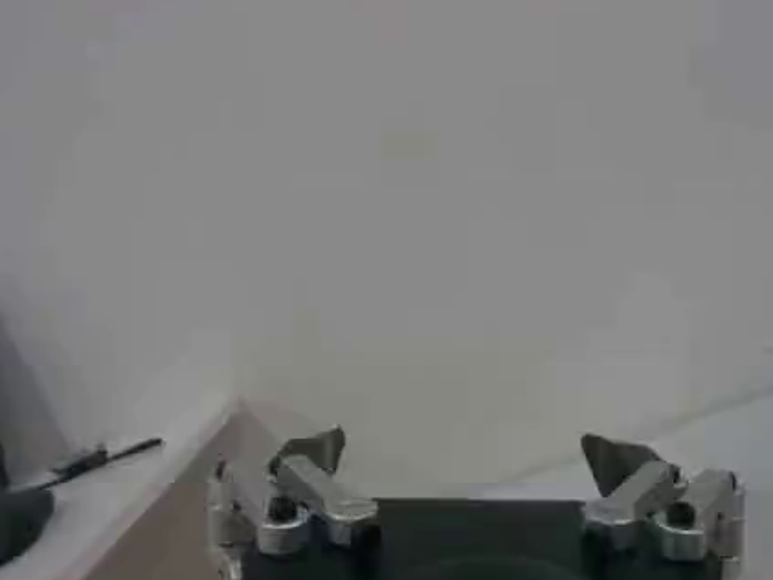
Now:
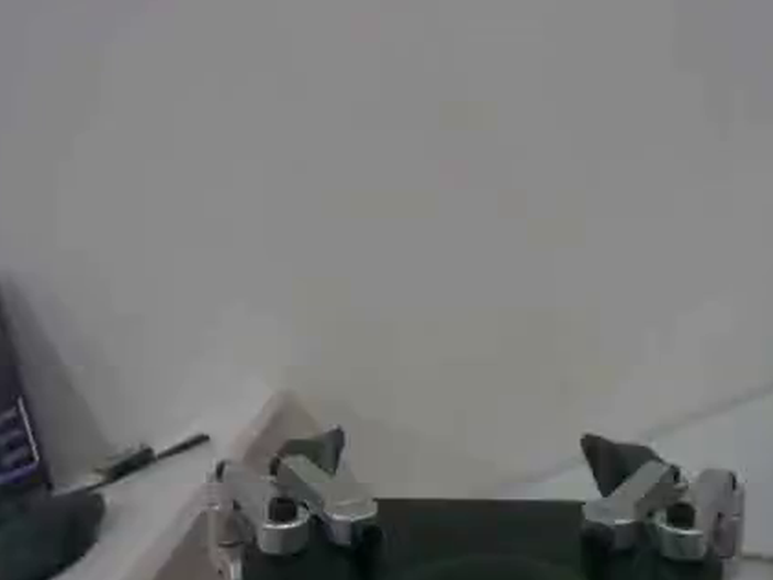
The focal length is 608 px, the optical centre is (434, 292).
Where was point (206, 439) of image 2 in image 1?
[158, 443]
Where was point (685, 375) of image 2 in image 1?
[620, 399]
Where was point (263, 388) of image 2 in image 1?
[220, 395]
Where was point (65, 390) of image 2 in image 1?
[27, 389]
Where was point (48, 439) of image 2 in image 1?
[6, 438]
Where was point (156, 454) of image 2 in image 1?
[110, 455]
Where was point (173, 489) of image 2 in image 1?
[121, 489]
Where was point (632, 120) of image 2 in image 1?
[576, 159]
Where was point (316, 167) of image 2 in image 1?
[279, 189]
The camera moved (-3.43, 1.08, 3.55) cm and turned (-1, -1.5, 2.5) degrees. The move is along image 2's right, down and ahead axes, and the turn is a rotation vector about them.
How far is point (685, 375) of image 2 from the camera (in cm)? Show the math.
Match in image 1: (620, 399)
Lens distortion: small
Corrected for the turn = (620, 399) rotated by (1, 1.5, -2.5) degrees = (641, 380)
Parallax in x = 641 - 685 = -44 px
Pixels from centre = 641 - 434 = 207 px
Depth = (focal length * move right - pixels from centre * move ahead) / parallax = (608 * (-3.43) - 207 * 3.55) / (-44) = (-2085.44 - 734.85) / (-44) = -2820.29 / (-44) = 64.1 cm
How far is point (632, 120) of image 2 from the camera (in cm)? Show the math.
Match in image 1: (576, 159)
Lens distortion: small
Corrected for the turn = (576, 159) rotated by (1, 1.5, -2.5) degrees = (587, 140)
Parallax in x = 587 - 632 = -45 px
Pixels from centre = 587 - 434 = 153 px
Depth = (focal length * move right - pixels from centre * move ahead) / parallax = (608 * (-3.43) - 153 * 3.55) / (-45) = (-2085.44 - 543.15) / (-45) = -2628.59 / (-45) = 58.4 cm
